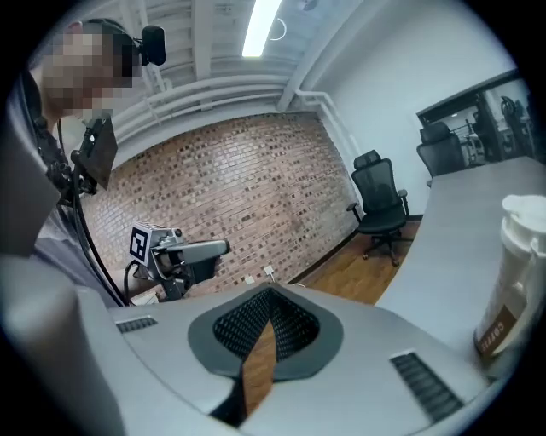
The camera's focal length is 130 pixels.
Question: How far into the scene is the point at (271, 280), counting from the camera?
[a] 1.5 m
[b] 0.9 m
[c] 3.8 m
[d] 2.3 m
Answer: [a] 1.5 m

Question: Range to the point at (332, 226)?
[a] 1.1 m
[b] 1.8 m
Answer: [b] 1.8 m

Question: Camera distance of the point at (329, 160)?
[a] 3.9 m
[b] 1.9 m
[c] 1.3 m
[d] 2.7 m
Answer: [b] 1.9 m

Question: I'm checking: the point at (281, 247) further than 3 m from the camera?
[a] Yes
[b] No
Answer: [b] No

